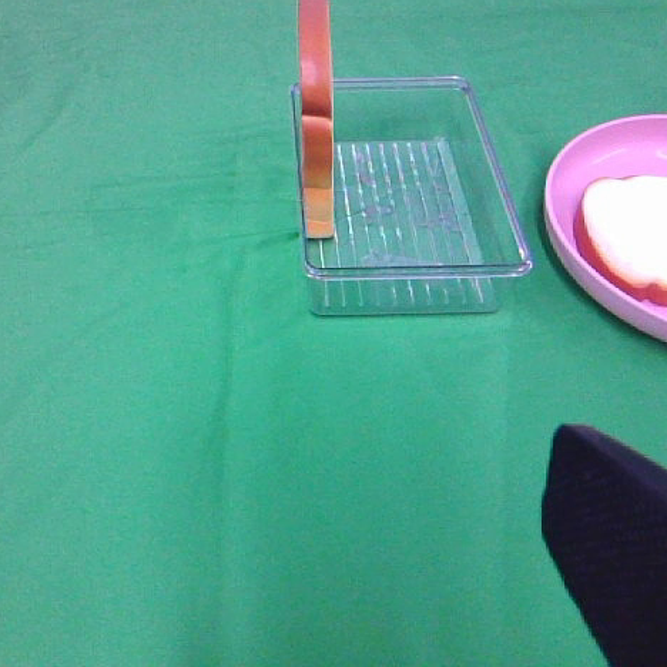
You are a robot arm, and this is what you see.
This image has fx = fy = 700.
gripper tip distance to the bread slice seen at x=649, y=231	42.2 centimeters
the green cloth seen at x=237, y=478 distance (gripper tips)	26.9 centimeters
